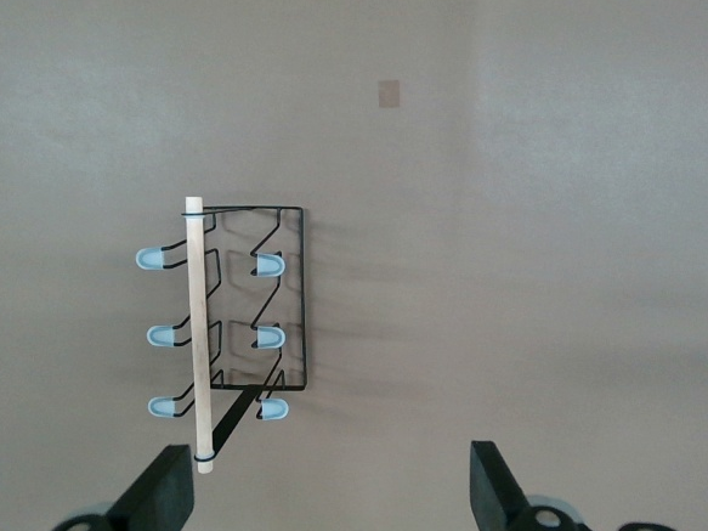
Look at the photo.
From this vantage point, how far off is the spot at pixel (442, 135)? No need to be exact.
~54 cm

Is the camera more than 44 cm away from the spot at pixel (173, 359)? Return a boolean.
true

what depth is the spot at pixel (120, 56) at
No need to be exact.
~55 cm

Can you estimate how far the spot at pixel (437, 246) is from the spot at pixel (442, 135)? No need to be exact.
~13 cm

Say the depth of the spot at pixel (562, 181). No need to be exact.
~54 cm

